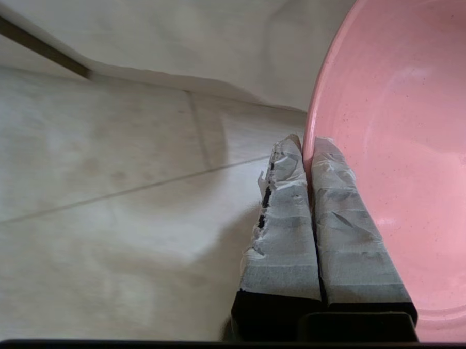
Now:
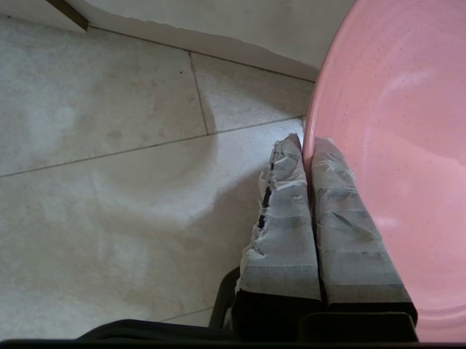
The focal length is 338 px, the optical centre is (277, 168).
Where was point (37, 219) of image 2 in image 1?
[45, 262]
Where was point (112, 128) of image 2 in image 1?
[116, 169]
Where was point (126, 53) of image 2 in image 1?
[127, 96]
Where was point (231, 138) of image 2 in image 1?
[232, 173]
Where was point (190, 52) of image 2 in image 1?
[190, 93]
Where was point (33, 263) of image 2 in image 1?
[41, 306]
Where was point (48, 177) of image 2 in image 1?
[55, 219]
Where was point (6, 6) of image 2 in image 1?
[13, 62]
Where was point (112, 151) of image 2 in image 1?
[117, 191]
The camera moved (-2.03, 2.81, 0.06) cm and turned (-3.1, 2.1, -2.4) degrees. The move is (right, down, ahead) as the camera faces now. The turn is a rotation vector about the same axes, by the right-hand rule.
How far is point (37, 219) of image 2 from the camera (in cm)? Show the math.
Match in image 1: (45, 262)
Lens distortion: small
With the camera's turn undone = (45, 262) rotated by (3.1, -2.1, 2.4) degrees = (26, 235)
Shift in y = 235 - 219 = 16 px
Pixels from centre = 235 - 168 = 67 px
Depth = (focal length × move down - pixels from centre × move ahead) / shift = (338 × 2.81 - 67 × 0.06) / 16 = (949.78 - 4.02) / 16 = 945.76 / 16 = 59.1 cm
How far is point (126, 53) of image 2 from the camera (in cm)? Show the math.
Match in image 1: (127, 96)
Lens distortion: small
With the camera's turn undone = (127, 96) rotated by (3.1, -2.1, 2.4) degrees = (113, 69)
Shift in y = 69 - 53 = 16 px
Pixels from centre = 69 - 168 = -99 px
Depth = (focal length × move down - pixels from centre × move ahead) / shift = (338 × 2.81 - (-99) × 0.06) / 16 = (949.78 - (-5.94)) / 16 = 955.72 / 16 = 59.7 cm
